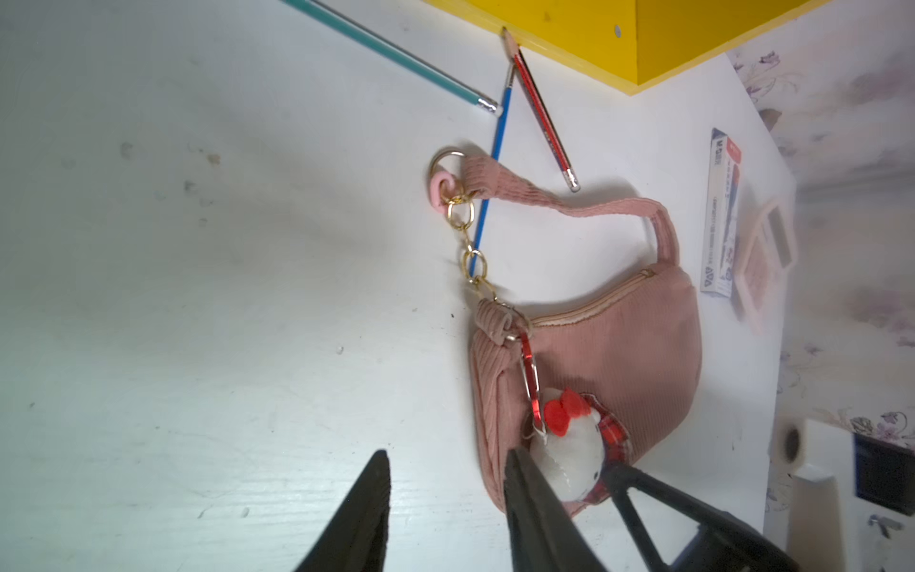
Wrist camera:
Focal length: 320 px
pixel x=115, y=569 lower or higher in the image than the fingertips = lower
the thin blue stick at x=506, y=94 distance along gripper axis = 188 mm
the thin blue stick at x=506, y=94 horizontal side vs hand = right
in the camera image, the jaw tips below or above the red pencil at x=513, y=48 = below
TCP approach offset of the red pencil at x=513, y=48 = 197 mm
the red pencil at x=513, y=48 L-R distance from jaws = 41 mm to the right
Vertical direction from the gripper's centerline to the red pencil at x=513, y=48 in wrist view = up
